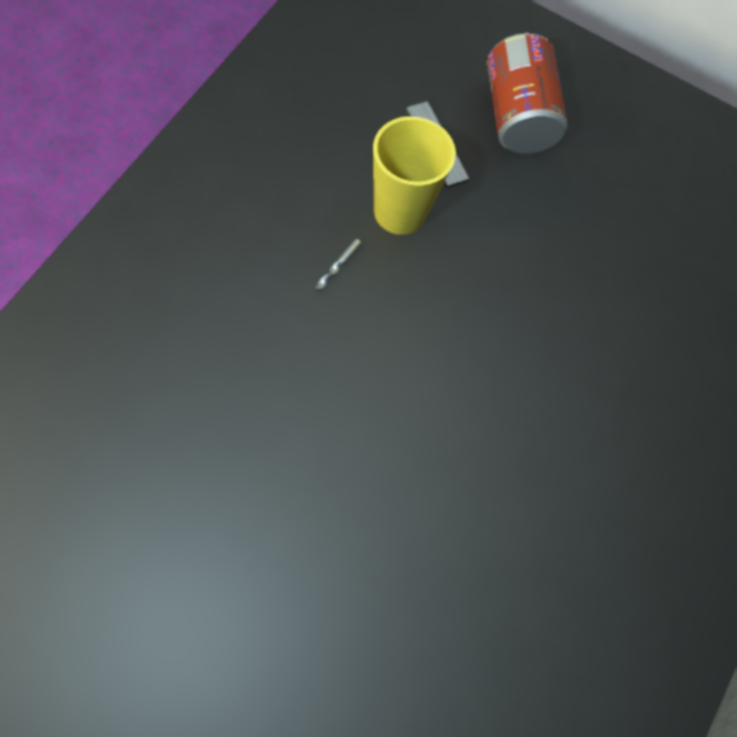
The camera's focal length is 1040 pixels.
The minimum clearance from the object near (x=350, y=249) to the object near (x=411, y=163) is 0.032 metres.
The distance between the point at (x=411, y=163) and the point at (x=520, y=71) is 0.161 metres.
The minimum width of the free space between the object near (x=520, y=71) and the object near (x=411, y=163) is 0.101 metres.
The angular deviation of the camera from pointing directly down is 25°.
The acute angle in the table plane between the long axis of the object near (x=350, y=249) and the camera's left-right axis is 55°.
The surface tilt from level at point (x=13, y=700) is 0°.
